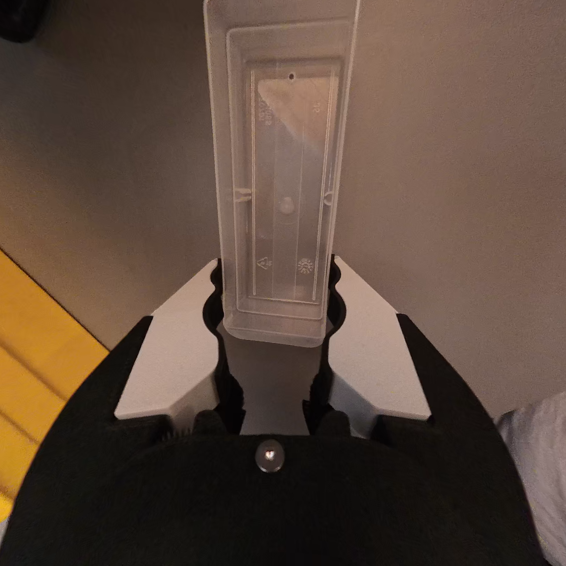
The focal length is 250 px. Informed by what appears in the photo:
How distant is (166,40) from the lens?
12.9 centimetres

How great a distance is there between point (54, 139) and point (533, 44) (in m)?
0.259

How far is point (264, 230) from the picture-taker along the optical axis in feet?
0.509

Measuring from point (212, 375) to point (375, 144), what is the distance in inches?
5.27

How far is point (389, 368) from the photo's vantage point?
72 millimetres

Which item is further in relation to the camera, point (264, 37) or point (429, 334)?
point (429, 334)

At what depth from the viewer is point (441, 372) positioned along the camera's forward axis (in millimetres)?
72

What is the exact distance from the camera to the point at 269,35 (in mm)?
112

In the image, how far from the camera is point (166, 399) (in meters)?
0.064

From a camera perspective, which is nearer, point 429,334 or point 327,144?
point 327,144

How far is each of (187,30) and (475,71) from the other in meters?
0.140

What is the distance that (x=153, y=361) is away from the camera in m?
0.074

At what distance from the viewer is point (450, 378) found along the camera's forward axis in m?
0.070

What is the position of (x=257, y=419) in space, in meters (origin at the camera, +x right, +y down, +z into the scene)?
(-0.022, 0.116, 0.215)

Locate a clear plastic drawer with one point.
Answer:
(286, 144)

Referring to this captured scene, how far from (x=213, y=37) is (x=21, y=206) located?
186 mm

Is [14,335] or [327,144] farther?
[14,335]

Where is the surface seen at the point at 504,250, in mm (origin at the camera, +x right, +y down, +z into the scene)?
(120, -18, 138)

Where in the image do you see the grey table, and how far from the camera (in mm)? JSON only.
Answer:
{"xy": [448, 176], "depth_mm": 131}
